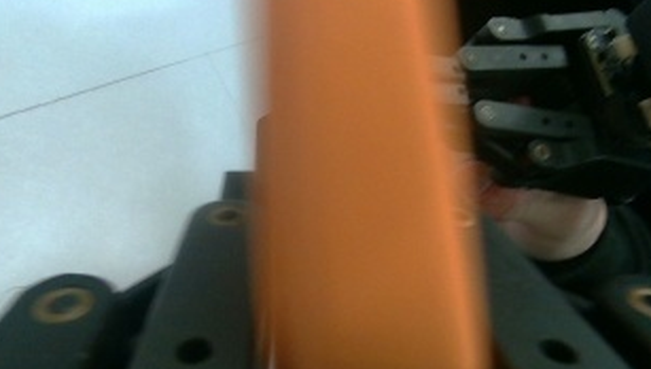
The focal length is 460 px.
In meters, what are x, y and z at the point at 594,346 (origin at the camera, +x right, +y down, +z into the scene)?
(0.033, 0.020, 0.059)

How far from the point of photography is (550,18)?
0.618ft

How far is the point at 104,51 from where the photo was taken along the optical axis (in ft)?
0.692

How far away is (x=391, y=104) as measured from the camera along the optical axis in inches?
2.12

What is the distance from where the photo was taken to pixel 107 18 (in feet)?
0.717

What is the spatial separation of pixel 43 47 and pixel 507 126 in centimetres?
18.5

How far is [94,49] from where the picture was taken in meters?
0.205

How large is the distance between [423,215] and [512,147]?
0.126 meters

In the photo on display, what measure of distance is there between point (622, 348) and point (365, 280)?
3.9 centimetres

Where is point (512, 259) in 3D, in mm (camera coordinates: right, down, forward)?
(29, 12, 76)

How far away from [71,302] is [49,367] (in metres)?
0.012

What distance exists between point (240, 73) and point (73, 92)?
0.130m

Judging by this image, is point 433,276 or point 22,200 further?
point 22,200

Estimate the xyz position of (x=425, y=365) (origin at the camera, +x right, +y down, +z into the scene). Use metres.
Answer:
(0.011, 0.020, 0.051)

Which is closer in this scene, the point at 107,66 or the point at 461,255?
the point at 461,255

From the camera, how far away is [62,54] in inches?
7.48

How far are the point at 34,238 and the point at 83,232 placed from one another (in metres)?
0.019

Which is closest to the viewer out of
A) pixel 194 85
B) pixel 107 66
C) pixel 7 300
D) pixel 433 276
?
pixel 433 276

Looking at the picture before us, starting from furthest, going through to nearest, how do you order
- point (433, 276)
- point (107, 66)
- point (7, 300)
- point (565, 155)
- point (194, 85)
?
point (194, 85) > point (107, 66) > point (565, 155) > point (7, 300) > point (433, 276)

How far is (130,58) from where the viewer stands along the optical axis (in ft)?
0.733

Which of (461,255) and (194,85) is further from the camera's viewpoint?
(194,85)

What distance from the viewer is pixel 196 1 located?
0.287 m

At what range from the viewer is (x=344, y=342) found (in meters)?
0.051
